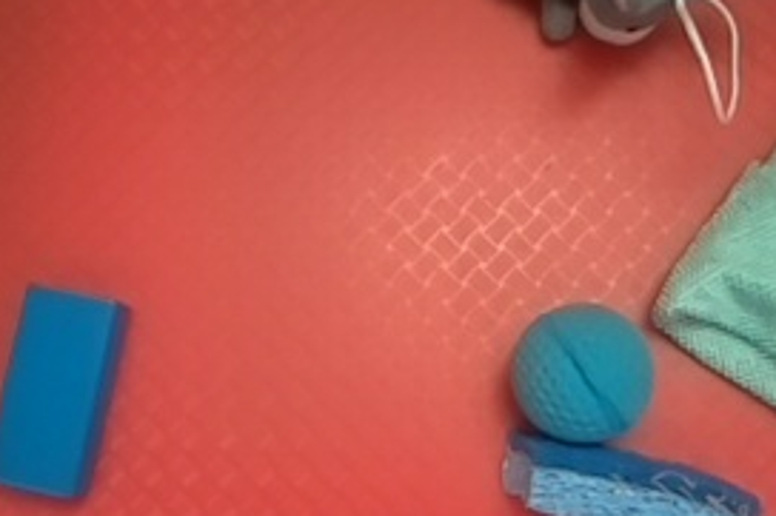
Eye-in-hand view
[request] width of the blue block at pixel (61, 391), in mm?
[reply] about 32 mm
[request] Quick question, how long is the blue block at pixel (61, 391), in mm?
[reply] about 62 mm
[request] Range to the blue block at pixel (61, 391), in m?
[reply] about 0.284 m
